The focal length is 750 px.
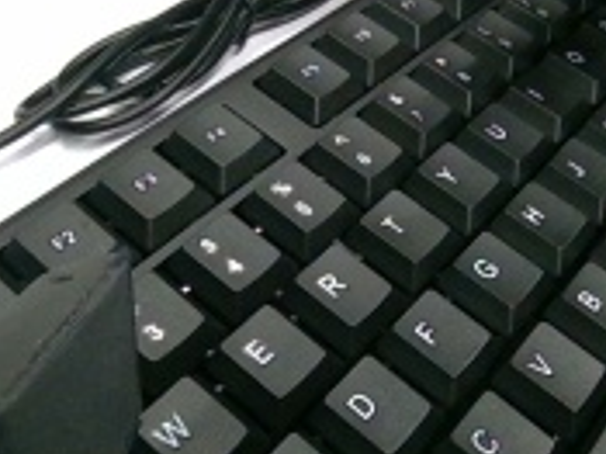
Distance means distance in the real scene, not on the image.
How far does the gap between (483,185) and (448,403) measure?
0.163 ft

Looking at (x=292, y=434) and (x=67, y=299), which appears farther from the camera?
(x=292, y=434)

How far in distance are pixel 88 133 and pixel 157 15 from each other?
0.134ft

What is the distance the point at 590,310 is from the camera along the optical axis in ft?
0.459

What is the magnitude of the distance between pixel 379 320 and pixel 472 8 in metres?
0.101

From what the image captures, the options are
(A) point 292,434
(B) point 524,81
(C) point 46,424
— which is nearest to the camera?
(C) point 46,424

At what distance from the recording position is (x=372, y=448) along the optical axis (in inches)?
4.70

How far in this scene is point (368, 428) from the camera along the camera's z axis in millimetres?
121

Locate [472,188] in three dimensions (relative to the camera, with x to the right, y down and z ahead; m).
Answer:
(0.035, -0.008, 0.155)

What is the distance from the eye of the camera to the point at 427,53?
7.28 inches

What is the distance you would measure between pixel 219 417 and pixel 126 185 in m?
0.050

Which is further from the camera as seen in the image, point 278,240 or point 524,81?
point 524,81

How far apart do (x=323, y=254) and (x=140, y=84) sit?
0.223ft

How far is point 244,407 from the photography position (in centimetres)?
12.5

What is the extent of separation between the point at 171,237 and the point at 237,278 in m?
0.018

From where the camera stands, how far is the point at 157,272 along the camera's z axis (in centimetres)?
13.6

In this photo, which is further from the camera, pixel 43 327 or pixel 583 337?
pixel 583 337

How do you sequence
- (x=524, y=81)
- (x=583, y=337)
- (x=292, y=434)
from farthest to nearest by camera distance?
1. (x=524, y=81)
2. (x=583, y=337)
3. (x=292, y=434)

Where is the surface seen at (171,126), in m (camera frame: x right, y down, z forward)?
(-0.027, -0.021, 0.160)

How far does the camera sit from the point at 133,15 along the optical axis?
213mm

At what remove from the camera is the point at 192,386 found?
122 mm

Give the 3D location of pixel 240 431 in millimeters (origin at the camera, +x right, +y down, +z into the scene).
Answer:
(-10, 32, 118)

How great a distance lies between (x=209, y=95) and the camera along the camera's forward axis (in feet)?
0.551
